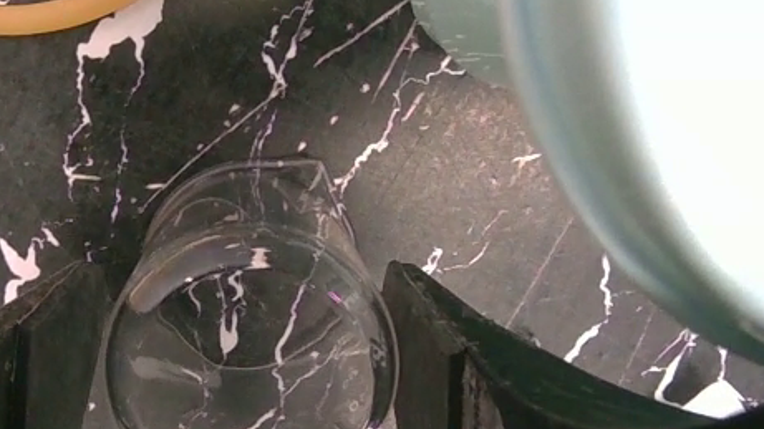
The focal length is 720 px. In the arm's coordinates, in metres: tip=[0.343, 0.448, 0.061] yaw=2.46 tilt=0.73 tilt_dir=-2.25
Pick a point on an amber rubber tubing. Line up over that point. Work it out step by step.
Amber rubber tubing: pixel (53, 15)
Spot straight below the gripper: (238, 277)
Error right in the picture ≈ -0.045 m
Error up in the picture ≈ 0.057 m
Picture right, in the arm's axes = (cos(yaw), sin(yaw)) = (cos(2.46), sin(2.46)) = (-0.777, 0.630)
Picture up, in the arm's axes = (-sin(yaw), cos(yaw)) = (-0.630, -0.777)
Move = error right × picture right + error up × picture up = -0.045 × (-0.777, 0.630) + 0.057 × (-0.630, -0.777) = (-0.001, -0.073) m
New position = tip + move = (0.343, 0.448) + (-0.001, -0.073) = (0.342, 0.375) m
Distance to move = √((-0.001)² + (-0.073)²) = 0.073 m
Lined up to begin with (within 0.02 m)? 0.073 ≥ 0.02, so no
